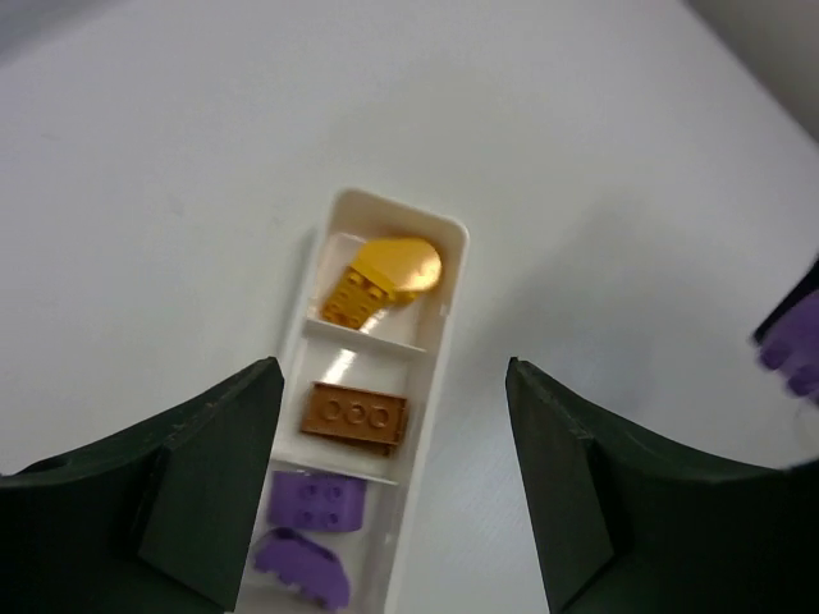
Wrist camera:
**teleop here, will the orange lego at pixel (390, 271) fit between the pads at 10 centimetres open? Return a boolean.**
True

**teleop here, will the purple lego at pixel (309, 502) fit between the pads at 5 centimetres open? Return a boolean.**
True

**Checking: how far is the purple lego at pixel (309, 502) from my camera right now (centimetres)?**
The depth is 31.3 centimetres.

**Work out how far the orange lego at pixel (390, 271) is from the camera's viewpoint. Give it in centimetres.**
34.9 centimetres.

